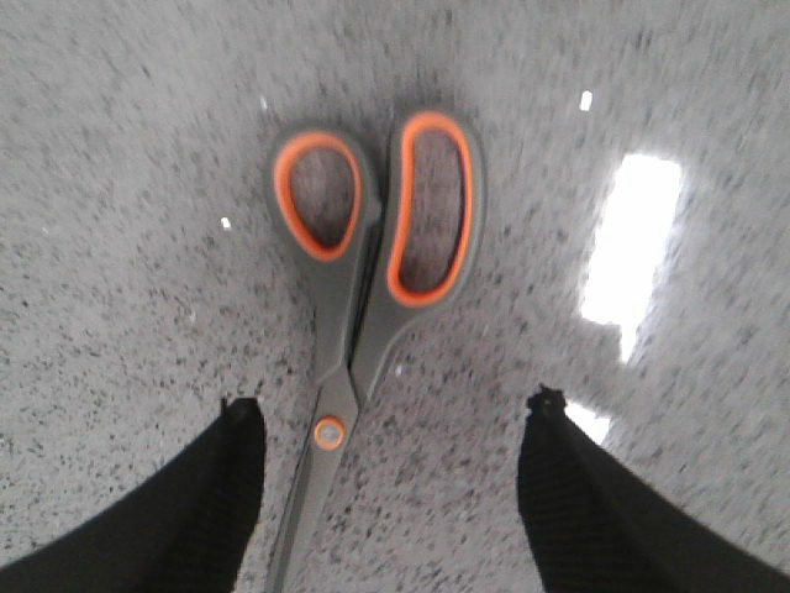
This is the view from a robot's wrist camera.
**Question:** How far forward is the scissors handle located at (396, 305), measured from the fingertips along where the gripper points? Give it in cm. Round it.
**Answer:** 9

